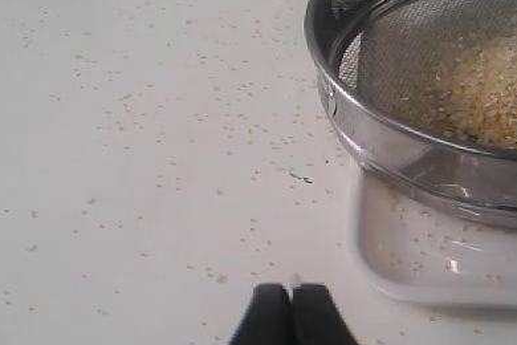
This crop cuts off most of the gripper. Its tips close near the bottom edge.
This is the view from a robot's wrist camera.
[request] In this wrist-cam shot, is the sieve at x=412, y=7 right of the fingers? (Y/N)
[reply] Y
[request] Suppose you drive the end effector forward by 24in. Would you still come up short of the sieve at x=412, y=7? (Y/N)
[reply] N
